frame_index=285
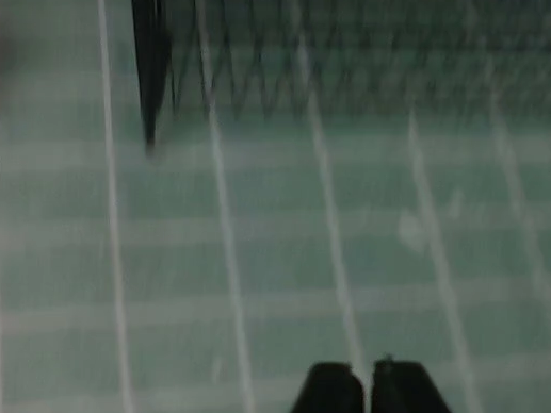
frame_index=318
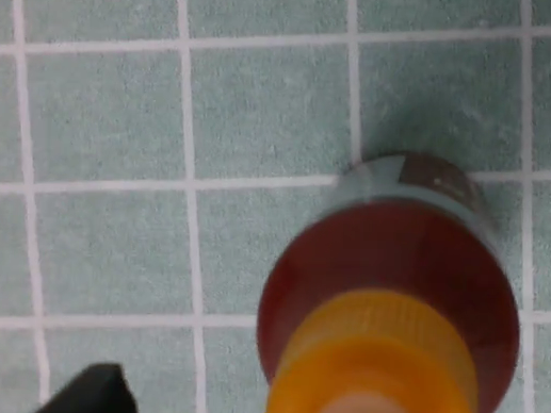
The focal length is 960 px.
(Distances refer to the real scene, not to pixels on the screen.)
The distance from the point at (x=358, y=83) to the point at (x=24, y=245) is 11.0 cm.
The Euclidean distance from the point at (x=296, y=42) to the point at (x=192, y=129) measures 3.9 cm.
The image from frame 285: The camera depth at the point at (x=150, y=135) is 41.6 cm.
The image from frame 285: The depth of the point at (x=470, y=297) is 41.3 cm.
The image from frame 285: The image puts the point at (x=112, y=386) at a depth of 37.6 cm.
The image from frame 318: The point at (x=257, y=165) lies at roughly 27.7 cm from the camera.
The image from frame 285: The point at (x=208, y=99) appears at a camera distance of 43.1 cm.
